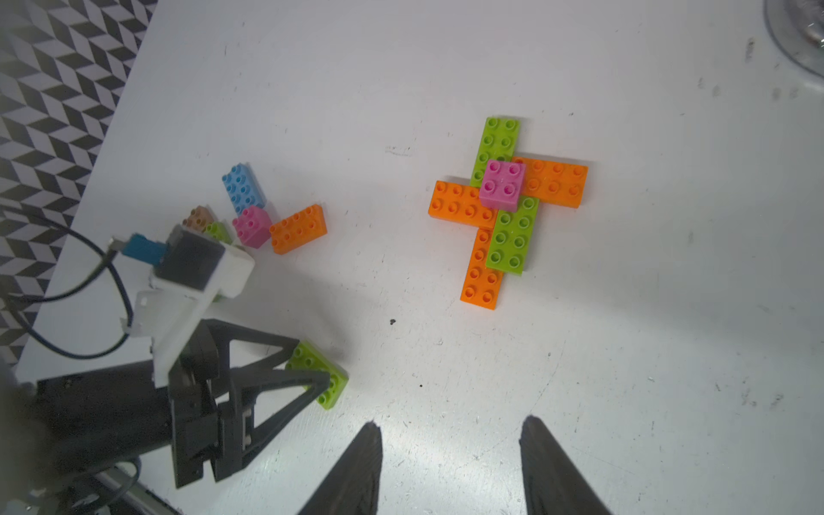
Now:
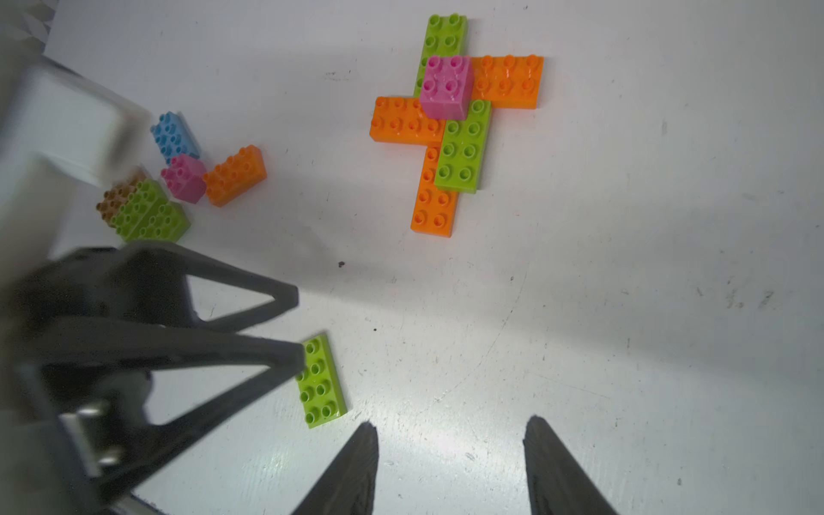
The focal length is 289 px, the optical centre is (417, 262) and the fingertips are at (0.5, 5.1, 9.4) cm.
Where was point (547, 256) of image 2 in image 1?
[582, 338]
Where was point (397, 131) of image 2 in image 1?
[453, 214]
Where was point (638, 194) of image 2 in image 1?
[665, 293]
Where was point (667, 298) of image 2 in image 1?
[688, 389]
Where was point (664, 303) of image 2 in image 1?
[686, 394]
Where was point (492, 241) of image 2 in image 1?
[532, 319]
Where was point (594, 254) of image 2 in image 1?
[624, 342]
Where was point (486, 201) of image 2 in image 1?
[528, 282]
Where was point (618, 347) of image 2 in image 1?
[643, 429]
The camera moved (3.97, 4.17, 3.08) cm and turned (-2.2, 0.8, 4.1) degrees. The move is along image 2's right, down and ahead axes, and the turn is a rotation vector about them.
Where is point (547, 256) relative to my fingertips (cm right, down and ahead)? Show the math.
Same point in image 1: (582, 338)
Lens distortion: small, but non-square pixels can throw off triangulation
Depth ≈ 19.8 cm
Right of the camera = (x - centre x) · depth / focal length = (547 - 417) · 19.8 / 289 = 8.9 cm
Down from the camera = (y - centre y) · depth / focal length = (256 - 262) · 19.8 / 289 = -0.4 cm
Offset = (right, down, depth) - fingertips = (8.9, -0.4, 19.8) - (0.5, 5.1, 9.4) = (8.4, -5.5, 10.4) cm
Between the fingers? no
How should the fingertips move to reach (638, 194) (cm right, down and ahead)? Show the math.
Same point in image 1: (665, 293)
Lens distortion: small, but non-square pixels can throw off triangulation
Depth ≈ 18.8 cm
Right of the camera ≈ 14.4 cm
Down from the camera ≈ -4.2 cm
Offset = (right, down, depth) - fingertips = (14.4, -4.2, 18.8) - (0.5, 5.1, 9.4) = (13.9, -9.3, 9.4) cm
Between the fingers? no
